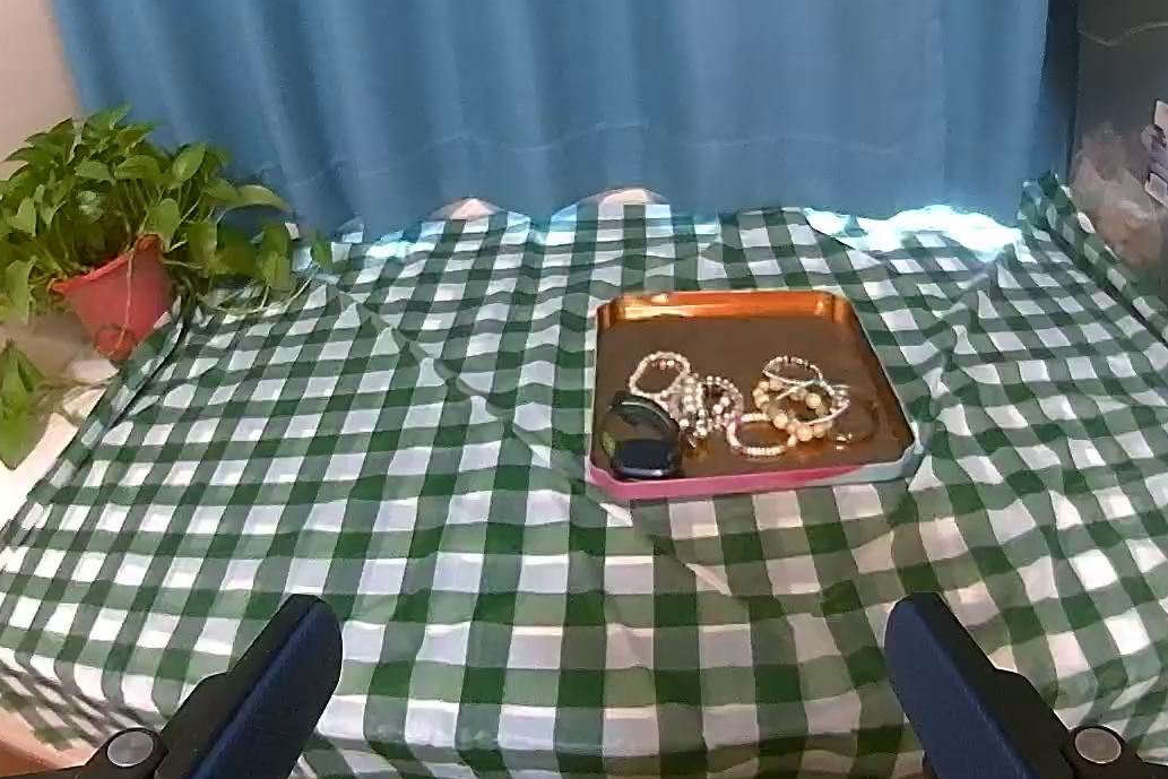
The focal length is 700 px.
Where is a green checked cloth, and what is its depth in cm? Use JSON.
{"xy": [552, 654], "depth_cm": 40.6}
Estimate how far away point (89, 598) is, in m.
0.441
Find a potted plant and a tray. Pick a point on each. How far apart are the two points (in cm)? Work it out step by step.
Potted plant: pixel (106, 225), depth ≈ 60.9 cm
Tray: pixel (728, 332), depth ≈ 65.8 cm
Gap in the image plane ≈ 68.6 cm
Depth gap = 65.8 - 60.9 = 4.9 cm
Distance = √(gap in the image plane² + depth gap²) = √(68.6² + 4.9²) = 68.8 cm
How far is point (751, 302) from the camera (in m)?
0.678
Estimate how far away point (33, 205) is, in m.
0.501
